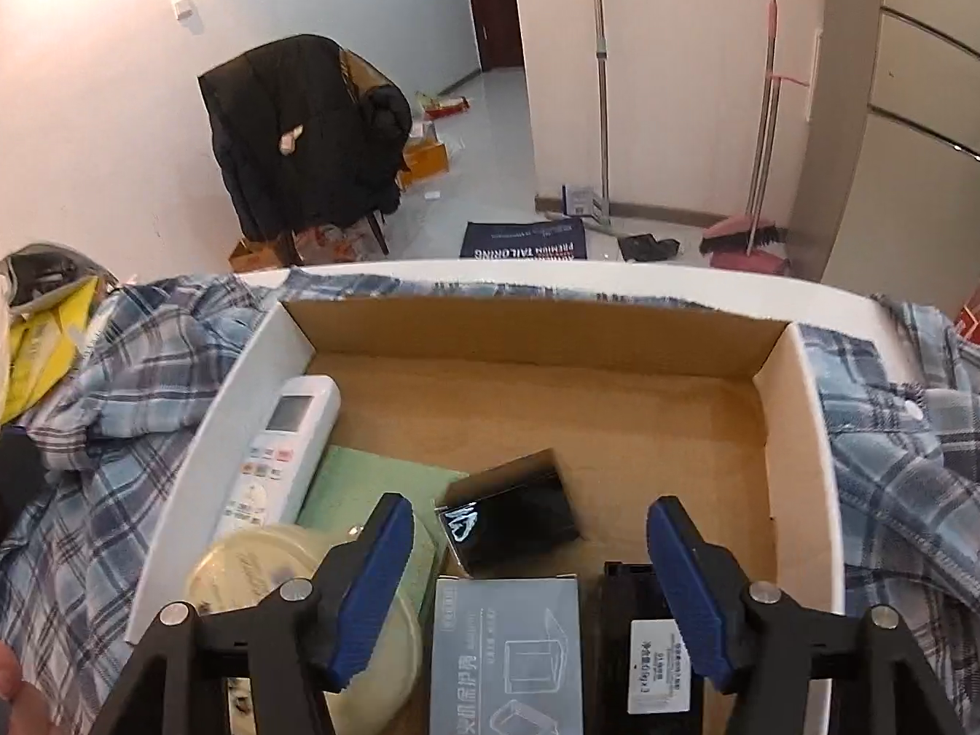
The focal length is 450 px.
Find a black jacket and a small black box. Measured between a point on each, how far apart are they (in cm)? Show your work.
Black jacket: at (308, 133), depth: about 101.8 cm
Small black box: at (510, 511), depth: about 13.6 cm
Gap in the image plane: about 97.6 cm
Depth gap = 101.8 - 13.6 = 88.2 cm
Distance = sqrt(gap in the image plane^2 + depth gap^2) = sqrt(97.6^2 + 88.2^2) = 131.5 cm
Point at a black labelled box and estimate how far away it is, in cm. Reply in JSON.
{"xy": [644, 679], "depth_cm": 11.1}
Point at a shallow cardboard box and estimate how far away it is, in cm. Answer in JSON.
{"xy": [790, 410], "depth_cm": 14.8}
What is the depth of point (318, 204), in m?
1.20
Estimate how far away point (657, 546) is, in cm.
10.2
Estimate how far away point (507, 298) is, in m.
0.18
